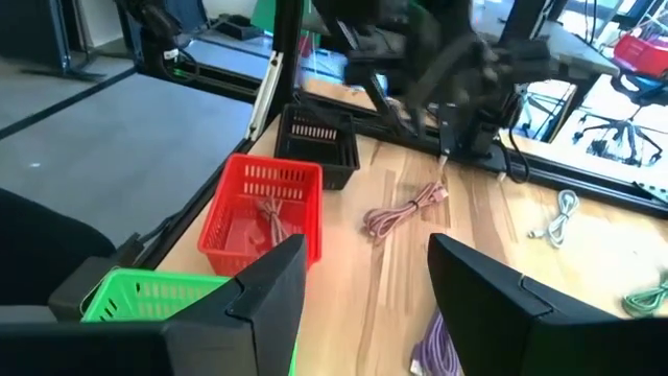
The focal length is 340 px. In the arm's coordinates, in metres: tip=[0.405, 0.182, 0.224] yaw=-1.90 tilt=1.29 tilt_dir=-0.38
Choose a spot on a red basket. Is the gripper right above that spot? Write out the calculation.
Red basket: pixel (258, 178)
Where the gripper would land: below the image
Gap right in the image ≈ -0.087 m
Gap up in the image ≈ 0.277 m
Image right, in the arm's axes = (cos(yaw), sin(yaw)) = (cos(-1.90), sin(-1.90)) = (-0.323, -0.946)
Image up, in the arm's axes = (-sin(yaw), cos(yaw)) = (0.946, -0.323)
Move = gap right × image right + gap up × image up = -0.087 × (-0.323, -0.946) + 0.277 × (0.946, -0.323) = (0.290, -0.007) m
New position = tip + move = (0.405, 0.182) + (0.290, -0.007) = (0.695, 0.175) m
Length of the move = √(0.290² + (-0.007)²) = 0.290 m
Lined up (within 0.02 m)? 0.290 ≥ 0.02, so no
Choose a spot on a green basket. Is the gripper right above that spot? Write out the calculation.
Green basket: pixel (140, 294)
Where the gripper would land: below the image
Gap right in the image ≈ -0.153 m
Gap up in the image ≈ 0.098 m
Image right, in the arm's axes = (cos(yaw), sin(yaw)) = (cos(-1.90), sin(-1.90)) = (-0.323, -0.946)
Image up, in the arm's axes = (-sin(yaw), cos(yaw)) = (0.946, -0.323)
Move = gap right × image right + gap up × image up = -0.153 × (-0.323, -0.946) + 0.098 × (0.946, -0.323) = (0.142, 0.113) m
New position = tip + move = (0.405, 0.182) + (0.142, 0.113) = (0.547, 0.295) m
Length of the move = √(0.142² + 0.113²) = 0.181 m
Lined up (within 0.02 m)? 0.181 ≥ 0.02, so no
